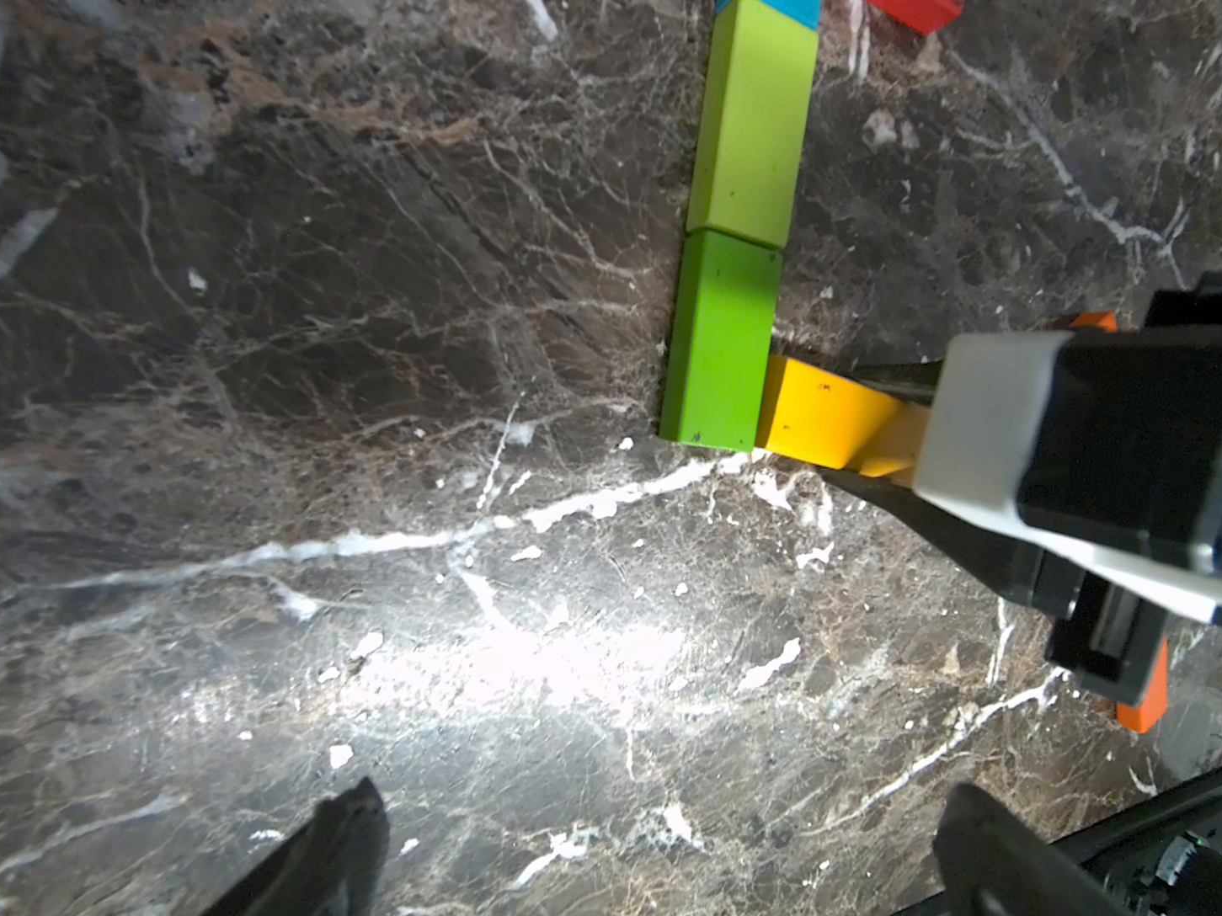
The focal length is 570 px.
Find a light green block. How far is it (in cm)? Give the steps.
Position in the image: (762, 47)
Endpoints: (702, 114), (804, 130)
Span in the image = √((804 − 702)² + (130 − 114)²) = 103 px
Real span ≈ 3.3 cm
Depth = focal length × real span / span in the image = 570 × 3.3 / 103 = 18.3 cm
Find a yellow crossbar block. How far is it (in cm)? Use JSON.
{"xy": [829, 423], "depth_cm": 19.9}
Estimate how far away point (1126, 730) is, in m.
0.371
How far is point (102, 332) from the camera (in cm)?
12.4
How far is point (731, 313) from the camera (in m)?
0.178
